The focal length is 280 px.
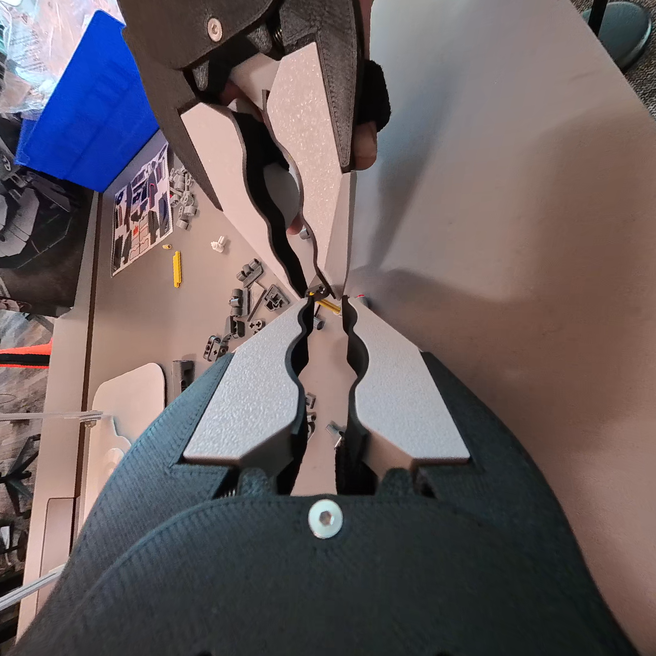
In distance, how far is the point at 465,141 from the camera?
0.538ft

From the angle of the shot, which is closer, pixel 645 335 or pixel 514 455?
pixel 514 455

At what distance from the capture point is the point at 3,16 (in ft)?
1.230

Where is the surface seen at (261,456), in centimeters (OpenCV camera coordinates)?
(-1.6, 3.1, 6.5)

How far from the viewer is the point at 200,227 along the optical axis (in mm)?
302

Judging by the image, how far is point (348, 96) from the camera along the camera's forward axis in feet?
0.320

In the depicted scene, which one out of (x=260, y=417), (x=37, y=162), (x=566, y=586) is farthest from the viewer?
(x=37, y=162)

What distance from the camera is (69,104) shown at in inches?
13.57

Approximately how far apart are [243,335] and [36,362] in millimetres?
2005

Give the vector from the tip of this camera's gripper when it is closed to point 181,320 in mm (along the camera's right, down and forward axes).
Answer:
(-156, 8, 142)

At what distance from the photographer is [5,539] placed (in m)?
2.536

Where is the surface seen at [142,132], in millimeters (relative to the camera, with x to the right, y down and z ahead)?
(-268, -284, 399)

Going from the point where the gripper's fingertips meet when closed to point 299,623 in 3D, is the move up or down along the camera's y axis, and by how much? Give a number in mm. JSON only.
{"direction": "down", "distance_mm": 57}

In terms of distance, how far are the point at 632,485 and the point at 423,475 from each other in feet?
0.371

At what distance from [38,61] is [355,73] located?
553mm

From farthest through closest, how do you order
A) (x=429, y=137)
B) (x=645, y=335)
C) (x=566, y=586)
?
(x=429, y=137), (x=645, y=335), (x=566, y=586)

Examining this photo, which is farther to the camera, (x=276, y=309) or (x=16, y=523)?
(x=16, y=523)

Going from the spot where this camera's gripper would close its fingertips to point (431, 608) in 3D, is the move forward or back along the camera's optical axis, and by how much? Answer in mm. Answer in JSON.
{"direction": "back", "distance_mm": 112}

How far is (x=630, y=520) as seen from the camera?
0.106 metres

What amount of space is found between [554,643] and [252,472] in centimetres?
5.3

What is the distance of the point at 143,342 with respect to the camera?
32.8 centimetres

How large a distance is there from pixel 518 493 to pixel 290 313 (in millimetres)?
91

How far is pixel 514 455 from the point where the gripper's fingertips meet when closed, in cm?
10.8

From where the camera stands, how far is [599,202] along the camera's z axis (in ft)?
0.416

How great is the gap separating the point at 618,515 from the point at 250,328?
229mm

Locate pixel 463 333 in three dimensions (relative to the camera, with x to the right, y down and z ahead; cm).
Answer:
(7.3, 0.3, 14.8)

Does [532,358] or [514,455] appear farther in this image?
[532,358]
